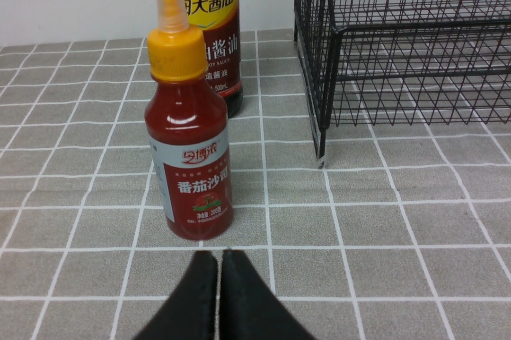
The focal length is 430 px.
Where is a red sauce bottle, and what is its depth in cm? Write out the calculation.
Pixel: (191, 141)
Edges: (145, 122), (227, 117)
Size in pixels = sqrt((227 - 145)^2 + (122 - 117)^2) = 82 px
Real size ≈ 5.0 cm
Depth = focal length * real size / size in pixels = 430 * 5.0 / 82 = 26.2 cm
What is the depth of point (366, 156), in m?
0.373
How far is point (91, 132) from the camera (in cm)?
43.4
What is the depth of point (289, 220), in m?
0.320
